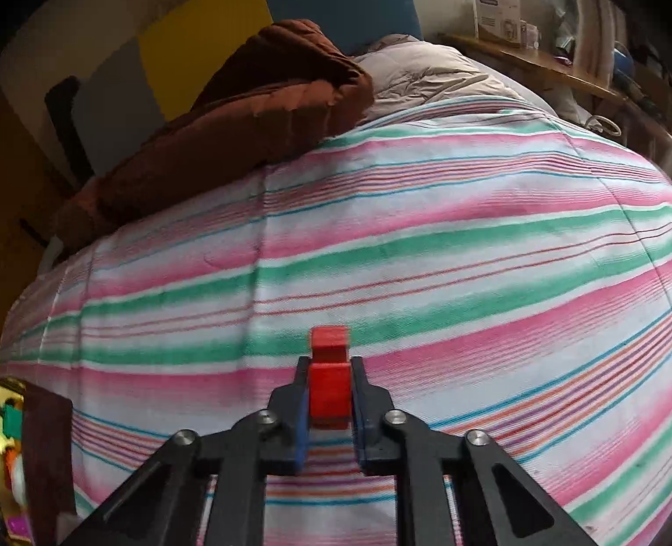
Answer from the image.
depth from camera for the spot at pixel (357, 254)
Use a full sentence.
The camera sees the spot at pixel (357, 254) at a depth of 16.1 cm.
Is it the spot at pixel (463, 202) or the spot at pixel (359, 431) that's closer to the camera? Use a full sentence.
Comparing the spot at pixel (463, 202) and the spot at pixel (359, 431), the smaller distance from the camera belongs to the spot at pixel (359, 431).
what depth is the spot at pixel (245, 145) at
Use a full sentence.
The spot at pixel (245, 145) appears at a camera distance of 20.2 cm.
Say which is more distant from the camera: the spot at pixel (512, 395) or the spot at pixel (254, 151). Use a full sentence.
Ranking the spot at pixel (512, 395) and the spot at pixel (254, 151) by depth, the farther comes out as the spot at pixel (254, 151).
Along the viewing direction, how far away is the spot at pixel (500, 393)? Use a full sentence.
The spot at pixel (500, 393) lies at roughly 10.3 cm from the camera.
